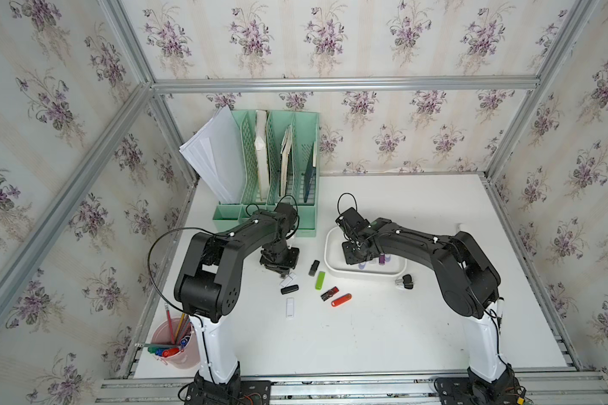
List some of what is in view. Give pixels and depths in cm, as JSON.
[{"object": "white green-band usb drive", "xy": [318, 319], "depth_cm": 87.1}, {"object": "white silver usb drive", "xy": [271, 296], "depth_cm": 91.3}, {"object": "beige notebook in organizer", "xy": [286, 144], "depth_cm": 102.0}, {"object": "small black usb drive", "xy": [314, 267], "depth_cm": 97.0}, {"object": "green usb drive", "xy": [320, 281], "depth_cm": 93.5}, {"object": "red translucent usb drive", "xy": [346, 297], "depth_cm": 91.5}]
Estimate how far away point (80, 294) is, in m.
0.722
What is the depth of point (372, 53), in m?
0.933
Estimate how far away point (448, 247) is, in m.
0.577
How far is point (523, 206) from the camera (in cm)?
109.3
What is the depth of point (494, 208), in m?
1.159
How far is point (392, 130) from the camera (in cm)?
114.0
